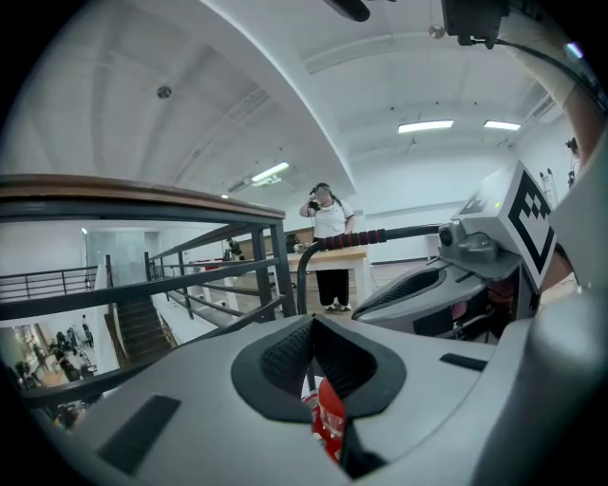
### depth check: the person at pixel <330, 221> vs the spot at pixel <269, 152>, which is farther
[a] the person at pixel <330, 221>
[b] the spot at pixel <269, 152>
b

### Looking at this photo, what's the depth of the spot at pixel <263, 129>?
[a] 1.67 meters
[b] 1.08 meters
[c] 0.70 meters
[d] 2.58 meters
d

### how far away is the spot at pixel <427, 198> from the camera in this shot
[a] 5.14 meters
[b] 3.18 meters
b

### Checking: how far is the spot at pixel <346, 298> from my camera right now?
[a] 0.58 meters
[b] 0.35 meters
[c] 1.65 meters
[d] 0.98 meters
c

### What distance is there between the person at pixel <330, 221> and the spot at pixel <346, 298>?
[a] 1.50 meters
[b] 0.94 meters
b

